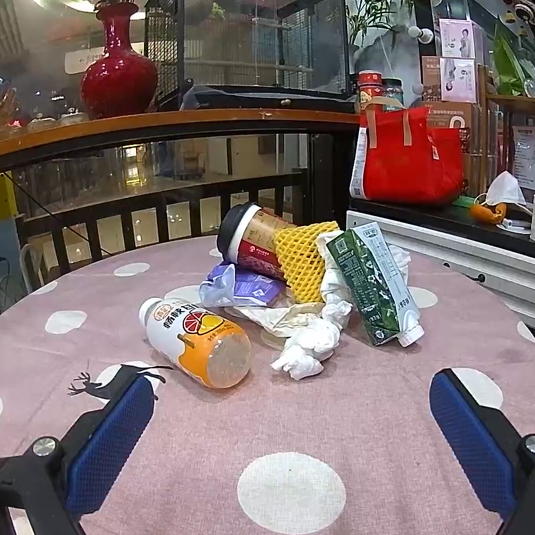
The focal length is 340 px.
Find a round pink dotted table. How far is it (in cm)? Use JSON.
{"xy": [293, 438], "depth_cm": 23.6}
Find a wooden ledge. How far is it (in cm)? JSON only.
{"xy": [97, 138], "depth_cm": 54.3}
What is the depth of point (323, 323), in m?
0.31
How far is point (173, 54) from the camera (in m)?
0.70
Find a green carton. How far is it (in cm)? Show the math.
Location: (372, 281)
Edges: (350, 229), (405, 346)
Apparent span = √((405 - 350)² + (346 - 229)²) = 129 px
Real span ≈ 13.0 cm
Distance from the camera = focal length · real span / apparent span = 340 · 13.0 / 129 = 34.3 cm
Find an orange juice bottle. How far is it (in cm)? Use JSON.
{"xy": [198, 338], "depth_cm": 26.7}
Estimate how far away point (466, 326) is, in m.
0.37
